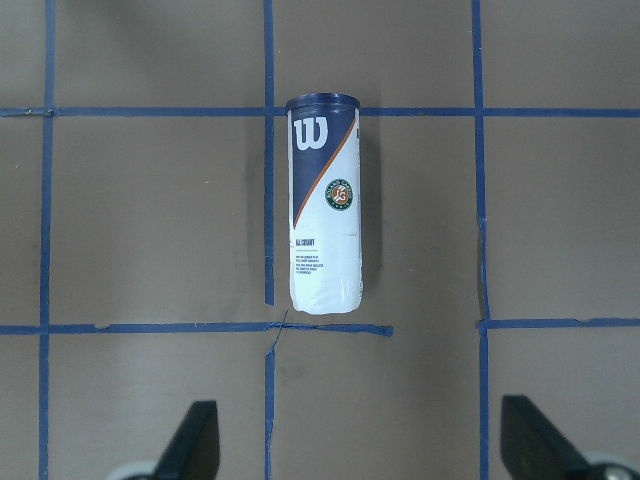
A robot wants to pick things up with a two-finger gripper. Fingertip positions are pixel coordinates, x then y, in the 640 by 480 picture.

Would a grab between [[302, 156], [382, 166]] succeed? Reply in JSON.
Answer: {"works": false, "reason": "finger_hits_object"}

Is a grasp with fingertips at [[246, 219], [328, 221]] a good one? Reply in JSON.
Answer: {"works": false, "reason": "finger_hits_object"}

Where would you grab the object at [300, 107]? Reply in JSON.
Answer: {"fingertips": [[279, 207], [368, 206]]}

